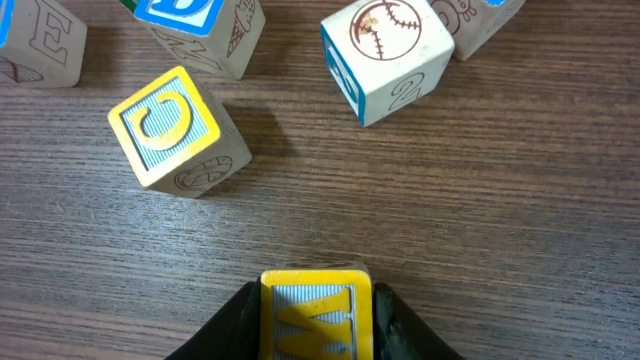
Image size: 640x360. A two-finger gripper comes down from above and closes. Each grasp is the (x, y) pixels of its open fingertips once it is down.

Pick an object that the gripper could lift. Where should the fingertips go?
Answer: [[138, 189], [266, 109]]

